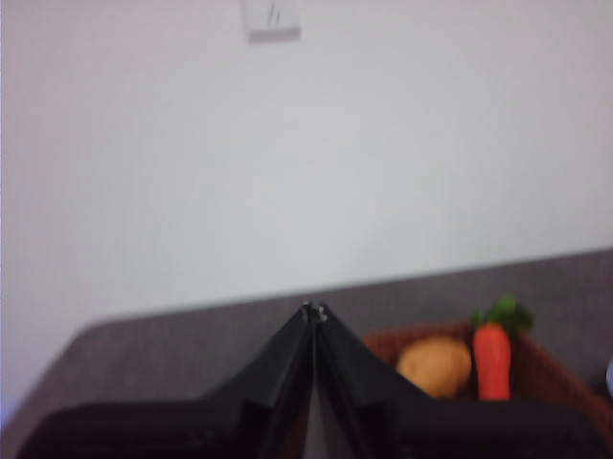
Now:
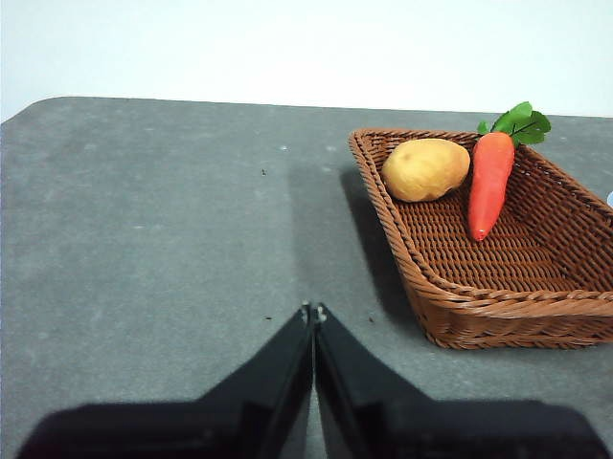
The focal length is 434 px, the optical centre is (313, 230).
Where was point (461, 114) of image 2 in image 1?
[458, 272]
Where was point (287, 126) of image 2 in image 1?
hidden
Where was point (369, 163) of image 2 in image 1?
hidden
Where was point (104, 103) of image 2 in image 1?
[140, 325]
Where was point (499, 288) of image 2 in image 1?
out of view
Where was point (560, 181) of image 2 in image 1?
[557, 373]
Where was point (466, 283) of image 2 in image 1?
out of view
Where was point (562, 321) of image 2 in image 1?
out of view
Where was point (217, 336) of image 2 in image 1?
out of view
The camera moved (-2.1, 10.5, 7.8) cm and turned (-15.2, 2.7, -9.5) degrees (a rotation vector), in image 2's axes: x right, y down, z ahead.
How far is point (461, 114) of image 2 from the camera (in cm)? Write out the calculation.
In image 1: (458, 272)
Lens distortion: small
Without the rotation = (458, 272) rotated by (15.2, -2.7, 9.5) degrees = (437, 178)
Parallax in y = 178 - 114 = 64 px
Pixels from centre = 178 - 230 = -52 px
Depth = (focal length * move down - pixels from centre * move ahead) / parallax = (434 * 10.5 - (-52) * 7.8) / 64 = (4557 - (-405.6)) / 64 = 4962.6 / 64 = 77.5 cm
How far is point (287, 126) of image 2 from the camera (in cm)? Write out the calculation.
In image 1: hidden, so can't triangulate
Depth: about 65.5 cm
